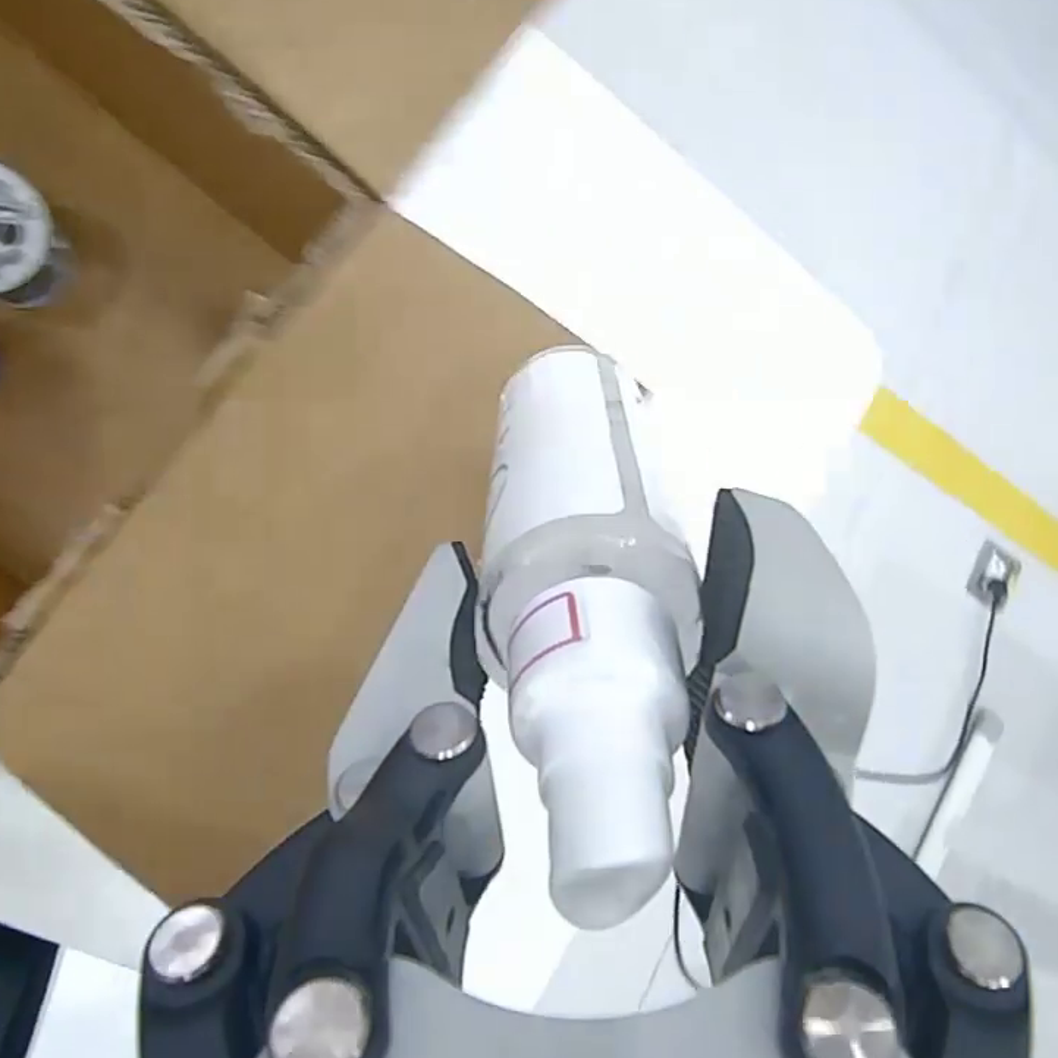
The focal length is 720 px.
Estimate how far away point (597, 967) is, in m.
1.07
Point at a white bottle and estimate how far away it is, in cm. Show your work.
Position in the image: (589, 622)
Edge pixels: (479, 638), (699, 638)
Apparent size = 699 - 479 = 220 px
True size ≈ 3.5 cm
Depth = focal length × true size / apparent size = 720 × 3.5 / 220 = 11.5 cm
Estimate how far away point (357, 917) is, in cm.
7.1
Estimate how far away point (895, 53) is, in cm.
126.3
